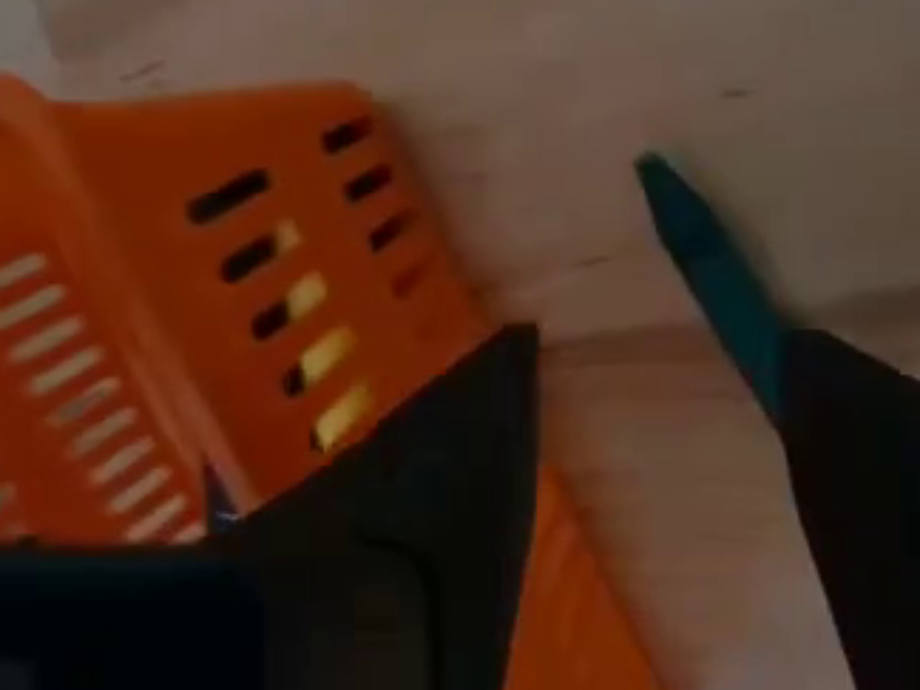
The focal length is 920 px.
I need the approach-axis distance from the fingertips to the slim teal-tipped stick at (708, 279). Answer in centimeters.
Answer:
about 1.6 cm
